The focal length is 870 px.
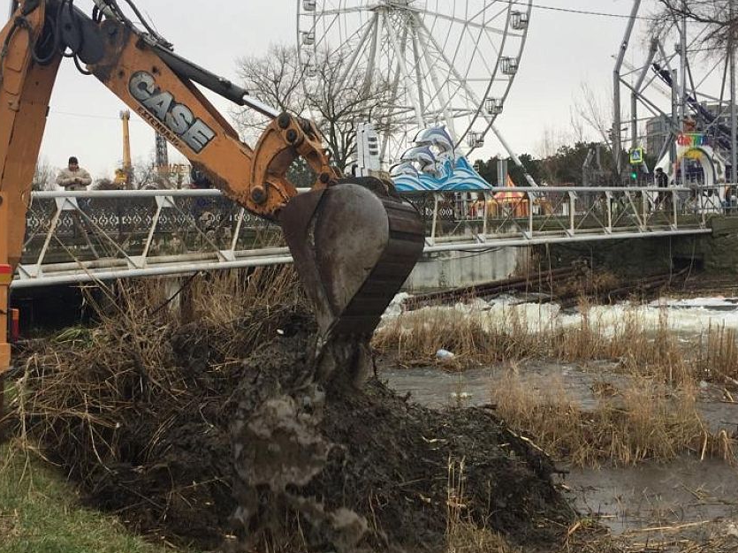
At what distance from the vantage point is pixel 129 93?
515cm

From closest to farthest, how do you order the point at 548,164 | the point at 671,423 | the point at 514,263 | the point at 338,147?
1. the point at 671,423
2. the point at 514,263
3. the point at 338,147
4. the point at 548,164

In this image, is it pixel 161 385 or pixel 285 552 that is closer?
pixel 285 552

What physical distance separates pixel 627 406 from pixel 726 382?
297 cm

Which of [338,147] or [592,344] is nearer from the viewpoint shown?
[592,344]

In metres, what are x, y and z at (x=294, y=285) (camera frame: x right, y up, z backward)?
(-0.67, -0.08, -7.84)

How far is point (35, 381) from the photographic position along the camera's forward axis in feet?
18.5

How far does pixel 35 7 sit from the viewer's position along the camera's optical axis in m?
5.28

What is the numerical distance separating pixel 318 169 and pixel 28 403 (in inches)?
97.8

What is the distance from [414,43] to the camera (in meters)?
33.1

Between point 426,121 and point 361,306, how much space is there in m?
30.2

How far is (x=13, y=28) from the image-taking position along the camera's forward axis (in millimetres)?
5375

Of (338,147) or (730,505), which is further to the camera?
(338,147)

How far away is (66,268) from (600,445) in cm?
662

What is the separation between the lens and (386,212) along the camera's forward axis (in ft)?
13.9

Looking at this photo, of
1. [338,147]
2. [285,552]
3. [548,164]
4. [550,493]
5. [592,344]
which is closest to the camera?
[285,552]

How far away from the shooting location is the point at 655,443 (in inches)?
270

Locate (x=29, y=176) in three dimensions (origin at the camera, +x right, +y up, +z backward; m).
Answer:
(-2.21, 0.65, -5.64)

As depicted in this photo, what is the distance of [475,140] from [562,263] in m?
12.0

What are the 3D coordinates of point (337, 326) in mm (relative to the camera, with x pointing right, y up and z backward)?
(-164, -258, -4459)

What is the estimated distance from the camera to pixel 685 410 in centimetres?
720

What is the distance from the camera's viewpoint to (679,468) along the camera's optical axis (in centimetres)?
663

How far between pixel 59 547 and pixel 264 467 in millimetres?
1135
